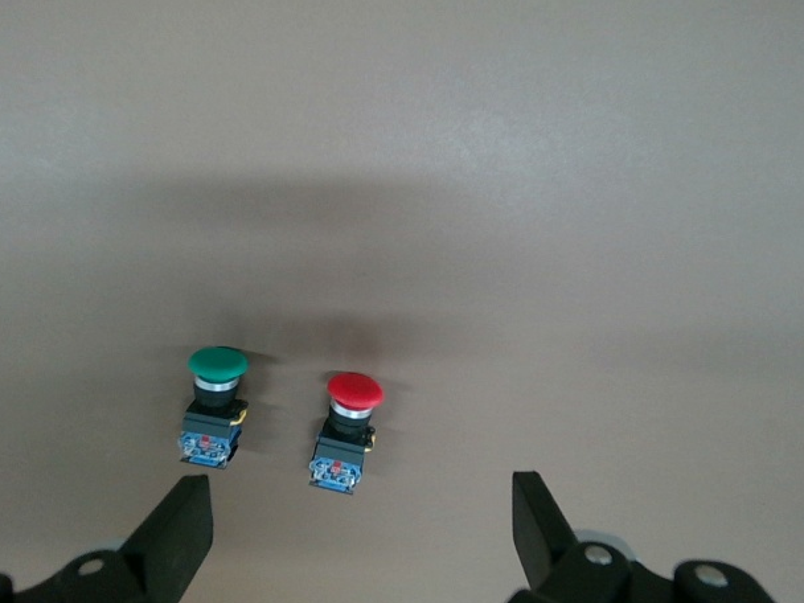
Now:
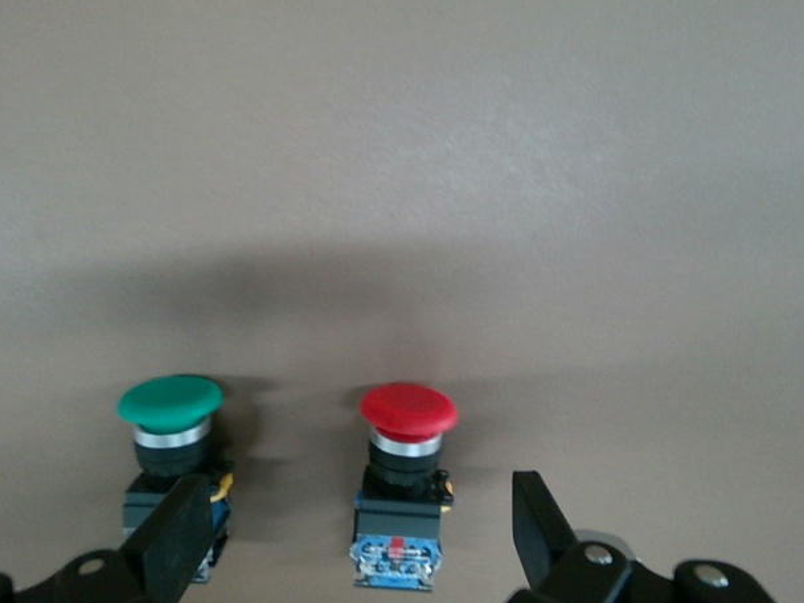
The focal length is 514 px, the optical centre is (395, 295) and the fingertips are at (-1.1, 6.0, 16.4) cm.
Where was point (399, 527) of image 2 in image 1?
[340, 456]
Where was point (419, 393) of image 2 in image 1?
[364, 381]
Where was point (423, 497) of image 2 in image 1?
[356, 441]
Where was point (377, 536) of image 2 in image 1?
[326, 458]
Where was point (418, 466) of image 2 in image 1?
[355, 423]
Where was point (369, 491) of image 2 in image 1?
[326, 433]
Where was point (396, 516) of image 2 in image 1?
[339, 449]
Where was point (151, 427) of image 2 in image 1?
[204, 378]
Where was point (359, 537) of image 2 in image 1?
[315, 458]
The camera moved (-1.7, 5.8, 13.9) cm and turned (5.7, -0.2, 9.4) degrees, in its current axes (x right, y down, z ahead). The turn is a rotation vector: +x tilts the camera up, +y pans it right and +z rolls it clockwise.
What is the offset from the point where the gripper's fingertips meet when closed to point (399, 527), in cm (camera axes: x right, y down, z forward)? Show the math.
Same point in image 1: (340, 456)
Lens distortion: small
Without the rotation = (340, 456) rotated by (-5.7, 0.2, -9.4) degrees = (372, 521)
Parallax in x = 372 - 399 = -27 px
Pixels from centre = 372 - 395 = -23 px
Depth = (focal length × move right - pixels from centre × move ahead) / parallax = (514 × (-1.7) - (-23) × 13.9) / (-27) = (-873.8 - (-319.7)) / (-27) = -554.1 / (-27) = 20.5 cm
Right of the camera = (x - centre x) × depth / focal length = (399 - 395) × 20.5 / 514 = 0.2 cm
Down from the camera = (y - centre y) × depth / focal length = (527 - 295) × 20.5 / 514 = 9.3 cm
Offset = (right, down, depth) - fingertips = (0.2, 9.3, 20.5) - (-1.1, 6.0, 16.4) = (1.3, 3.3, 4.1) cm
Between the fingers? no
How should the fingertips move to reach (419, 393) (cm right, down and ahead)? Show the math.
Same point in image 1: (364, 381)
Lens distortion: small
Without the rotation = (364, 381) rotated by (-5.7, 0.2, -9.4) degrees = (384, 438)
Parallax in y = 438 - 393 = 45 px
Pixels from centre = 438 - 295 = 143 px
Depth = (focal length × move down - pixels from centre × move ahead) / parallax = (514 × 5.8 - 143 × 13.9) / 45 = (2981.2 - 1987.7) / 45 = 993.5 / 45 = 22.1 cm
Right of the camera = (x - centre x) × depth / focal length = (419 - 395) × 22.1 / 514 = 1.0 cm
Down from the camera = (y - centre y) × depth / focal length = (393 - 295) × 22.1 / 514 = 4.2 cm
Offset = (right, down, depth) - fingertips = (1.0, 4.2, 22.1) - (-1.1, 6.0, 16.4) = (2.1, -1.8, 5.7) cm
Between the fingers? no
